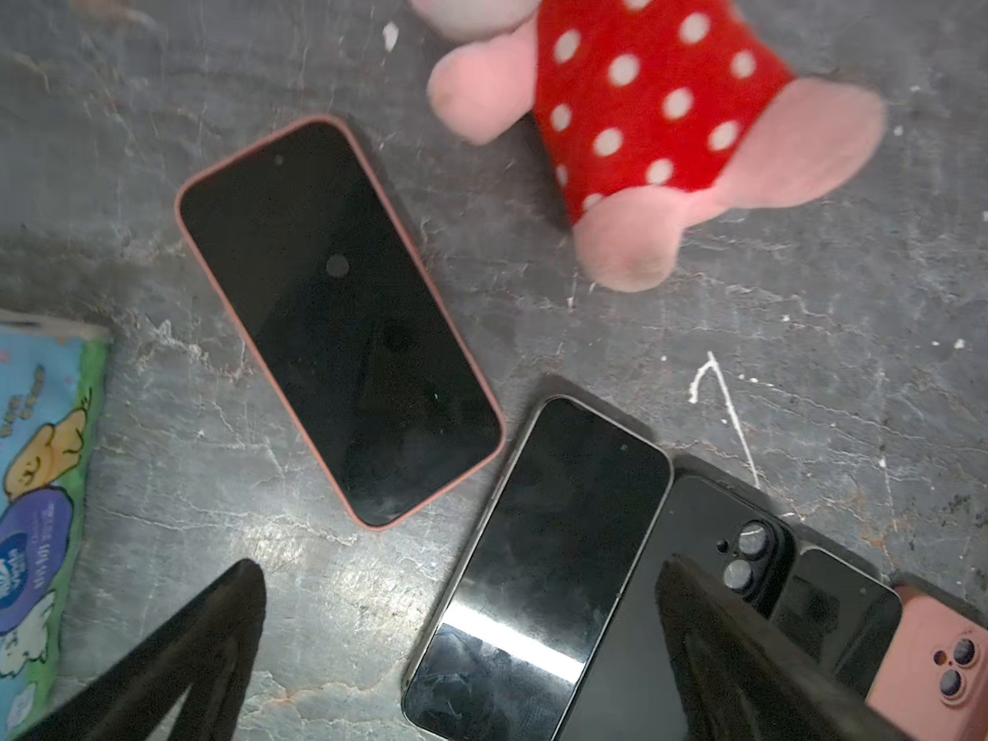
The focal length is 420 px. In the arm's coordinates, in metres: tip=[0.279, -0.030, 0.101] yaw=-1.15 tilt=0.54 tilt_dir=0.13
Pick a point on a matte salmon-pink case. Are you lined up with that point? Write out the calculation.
Matte salmon-pink case: pixel (446, 481)
Where the gripper would land: (430, 491)
Error right in the picture ≈ 0.007 m
Error up in the picture ≈ 0.003 m
Picture right, in the arm's axes = (cos(yaw), sin(yaw)) = (cos(-1.15), sin(-1.15)) = (0.408, -0.913)
Picture up, in the arm's axes = (-sin(yaw), cos(yaw)) = (0.913, 0.408)
Move = error right × picture right + error up × picture up = 0.007 × (0.408, -0.913) + 0.003 × (0.913, 0.408) = (0.006, -0.005) m
Goal = tip + move = (0.279, -0.030) + (0.006, -0.005) = (0.285, -0.035) m
Length of the move = √(0.006² + (-0.005)²) = 0.008 m
Lined up (within 0.02 m)? 0.008 < 0.02, so yes
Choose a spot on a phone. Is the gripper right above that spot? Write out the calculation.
Phone: pixel (340, 321)
Where the gripper would land: (430, 491)
Error right in the picture ≈ -0.037 m
Error up in the picture ≈ 0.066 m
Picture right, in the arm's axes = (cos(yaw), sin(yaw)) = (cos(-1.15), sin(-1.15)) = (0.408, -0.913)
Picture up, in the arm's axes = (-sin(yaw), cos(yaw)) = (0.913, 0.408)
Move = error right × picture right + error up × picture up = -0.037 × (0.408, -0.913) + 0.066 × (0.913, 0.408) = (0.045, 0.061) m
Goal = tip + move = (0.279, -0.030) + (0.045, 0.061) = (0.324, 0.031) m
Length of the move = √(0.045² + 0.061²) = 0.076 m
Lined up (within 0.02 m)? 0.076 ≥ 0.02, so no
